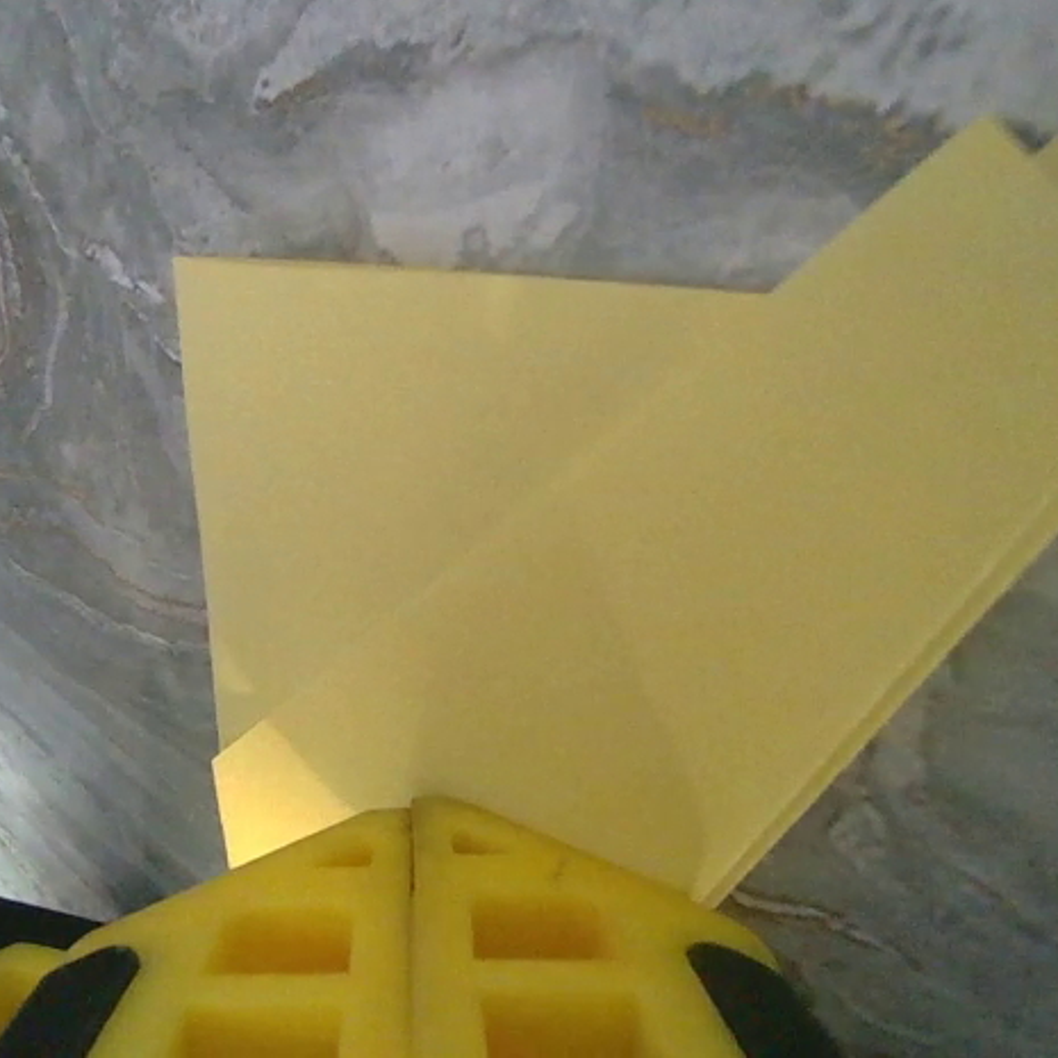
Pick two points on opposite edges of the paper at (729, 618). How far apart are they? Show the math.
True size: about 2.9 cm
Edge pixels: (584, 454), (850, 754)
Apparent size = sqrt((850 - 584)^2 + (754 - 454)^2) = 401 px
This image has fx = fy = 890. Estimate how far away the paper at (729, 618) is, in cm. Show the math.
Distance from the camera = focal length * true size / apparent size = 890 * 2.9 / 401 = 6.4 cm
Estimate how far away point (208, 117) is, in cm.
9.2
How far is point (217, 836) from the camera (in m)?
0.127
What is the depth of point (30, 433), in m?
0.137
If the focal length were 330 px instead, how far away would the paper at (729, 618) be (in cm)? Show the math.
Distance from the camera = focal length * true size / apparent size = 330 * 2.9 / 401 = 2.4 cm
